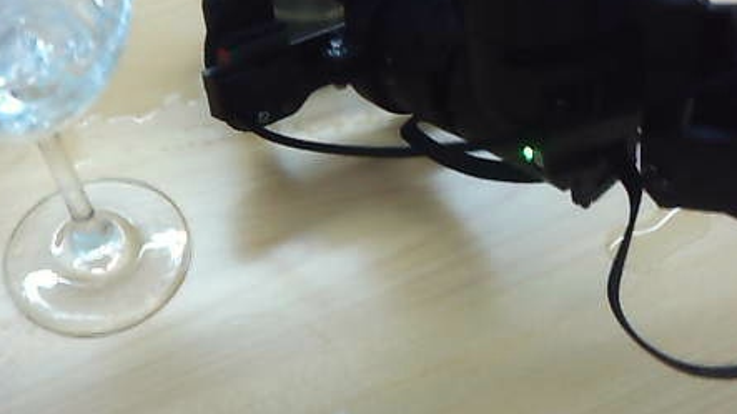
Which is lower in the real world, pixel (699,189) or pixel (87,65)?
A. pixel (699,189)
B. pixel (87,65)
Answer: A. pixel (699,189)
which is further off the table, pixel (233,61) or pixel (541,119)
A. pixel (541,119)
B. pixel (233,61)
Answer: A. pixel (541,119)
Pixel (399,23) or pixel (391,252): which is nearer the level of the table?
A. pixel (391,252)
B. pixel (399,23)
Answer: A. pixel (391,252)
